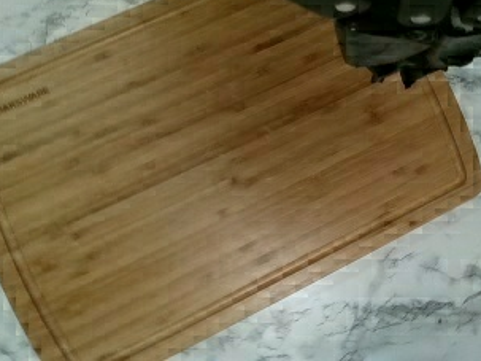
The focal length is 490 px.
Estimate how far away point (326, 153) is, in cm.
44.2
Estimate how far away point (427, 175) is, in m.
0.448
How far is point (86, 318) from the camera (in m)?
0.407
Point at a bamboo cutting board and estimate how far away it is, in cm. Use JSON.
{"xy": [197, 166], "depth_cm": 43.1}
